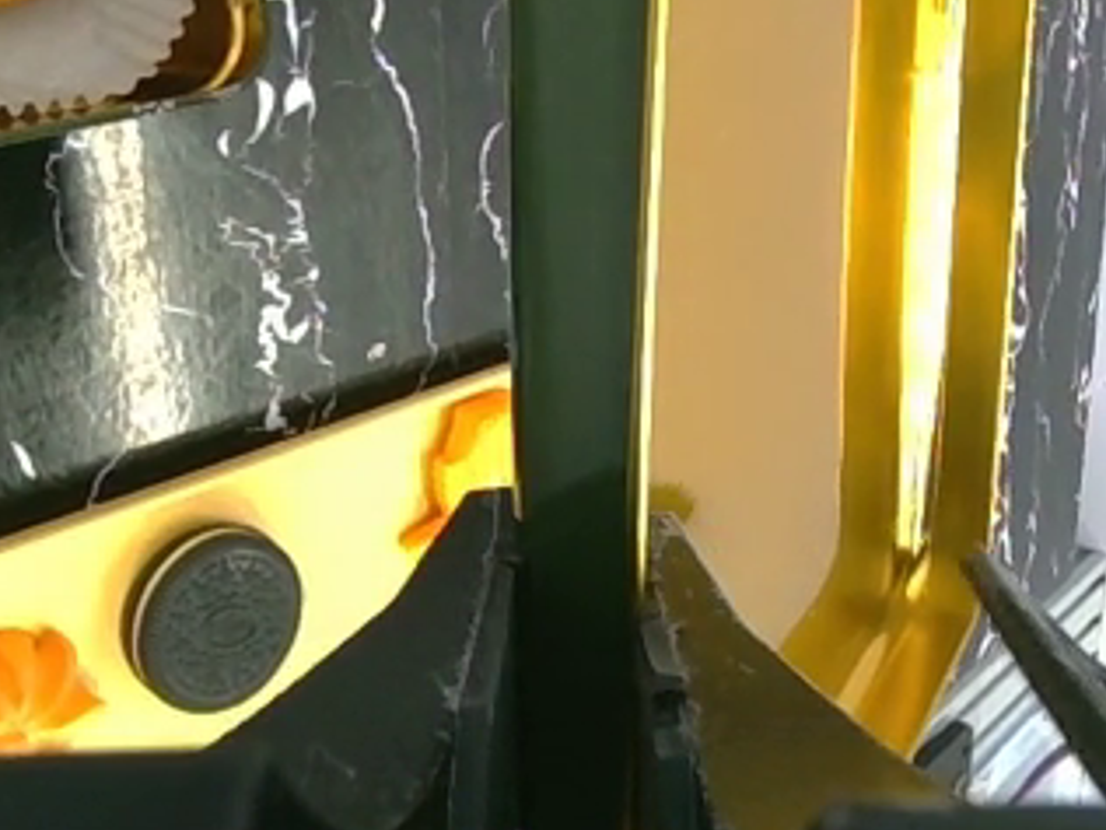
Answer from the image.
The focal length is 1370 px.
**Question:** Suppose a robot drags the black disc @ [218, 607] a little to the right. Relative to the image, is that away from the centre or toward the centre?
Options: toward the centre | away from the centre
**Answer:** toward the centre

**Question:** Suppose a robot drags the black disc a little to the right. Relative to the image, is that away from the centre or toward the centre?
Options: toward the centre | away from the centre
**Answer:** toward the centre

